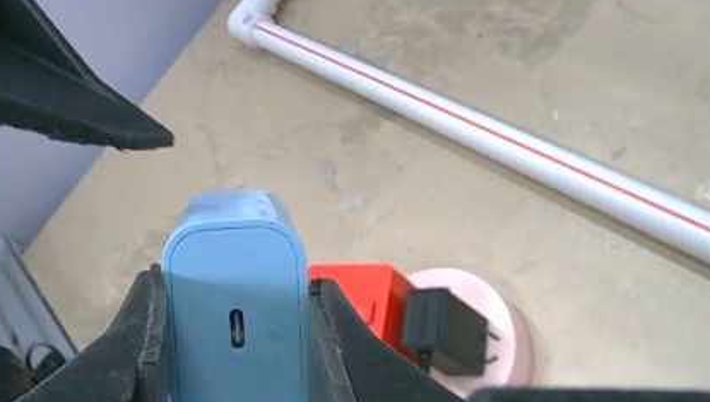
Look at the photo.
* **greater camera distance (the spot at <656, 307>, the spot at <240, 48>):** spot at <240, 48>
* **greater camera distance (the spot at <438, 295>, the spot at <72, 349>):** spot at <72, 349>
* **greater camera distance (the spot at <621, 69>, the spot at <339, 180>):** spot at <339, 180>
